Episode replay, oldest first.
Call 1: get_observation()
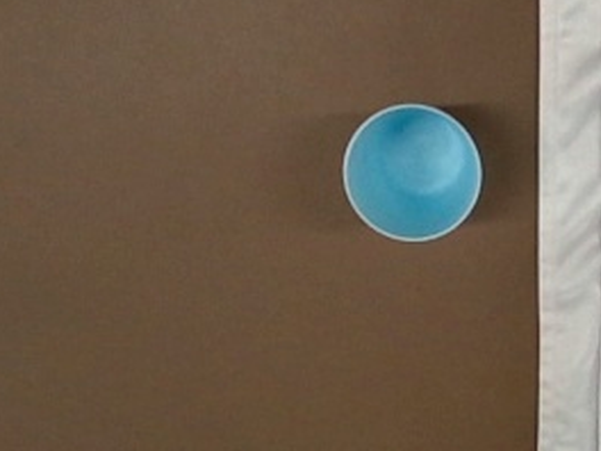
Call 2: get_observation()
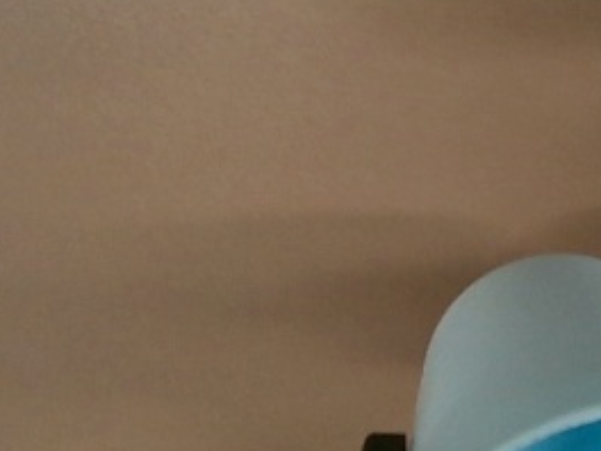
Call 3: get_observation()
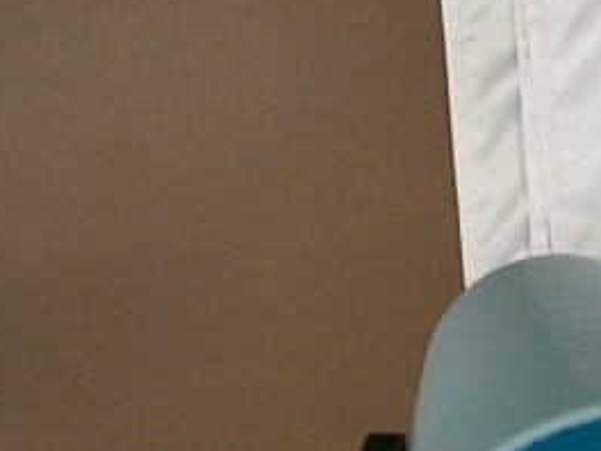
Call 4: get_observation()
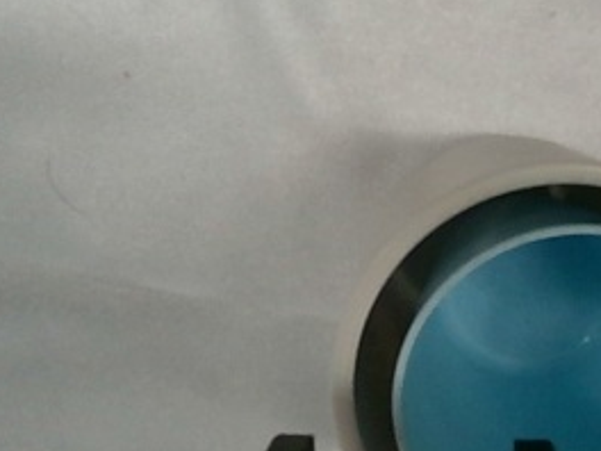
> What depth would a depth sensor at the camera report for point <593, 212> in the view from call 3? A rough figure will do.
51 cm
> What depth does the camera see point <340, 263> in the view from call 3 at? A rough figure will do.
54 cm
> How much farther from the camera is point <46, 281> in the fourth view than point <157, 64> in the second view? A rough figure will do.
4 cm
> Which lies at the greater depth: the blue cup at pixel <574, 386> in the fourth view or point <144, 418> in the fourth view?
Point <144, 418> in the fourth view
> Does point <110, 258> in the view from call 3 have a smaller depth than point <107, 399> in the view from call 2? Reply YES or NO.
NO
